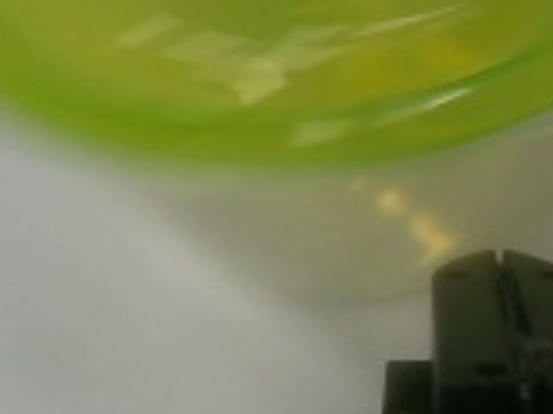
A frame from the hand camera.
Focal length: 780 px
- Straight-line distance, the spot at [294, 255] to the spot at [1, 333] (cm)? A rough figure will do. Tell me briefly.
- 6 cm
- Tell me the distance from the viewpoint to the spot at [233, 369]. Use cm. A rough figure will do. Tell me briefly.
- I'd say 12 cm.
- What's the depth to the spot at [479, 190] (cm)? A rough figure will do. Tell me briefly.
- The spot at [479, 190] sits about 14 cm away.
- Estimate the distance from the camera to the spot at [294, 255]. Use cm. A rough figure will do. Tell me briefly.
- I'd say 13 cm.
- How far is the spot at [522, 176] from where the picture was taken (cm)? A rough figure will do. Tell me briefly.
- About 14 cm from the camera.
- Guess how far the spot at [190, 233] is from the lens. Use cm. A rough figure will do. Tell me briefly.
- Around 14 cm.
- What depth does the camera see the spot at [137, 183] at (cm)? A rough figure will do. Tell me briefly.
- Maybe 15 cm.
